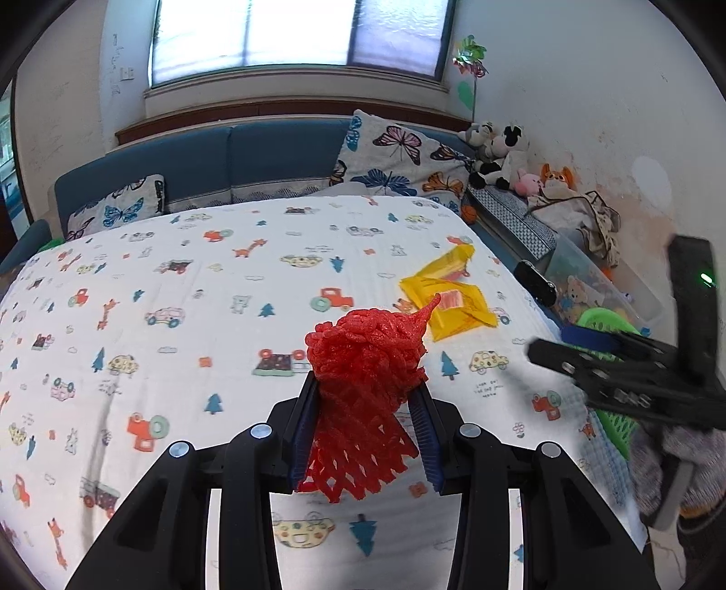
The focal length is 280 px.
Estimate depth: point (321,235). Use meters. Return JSON.
=> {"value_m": 0.39}
Is the bed at (181,282) further back in the scene than the blue headboard at (226,158)? Return JSON.
=> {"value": false}
What's the distance from my viewpoint to the butterfly pillow at (400,153)? Use meters. Return JSON.
=> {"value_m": 1.03}
Using depth, how far is the butterfly pillow at (400,153) from the bed at (181,282)? Use meters. Return JSON.
=> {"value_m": 1.00}
Next, the distance between the yellow wrapper at (449,295) and point (194,410). Use meters. Return JSON.
=> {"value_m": 0.26}
Are the camera and the yellow wrapper at (449,295) separated by more than 0.2 m? Return JSON.
=> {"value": true}
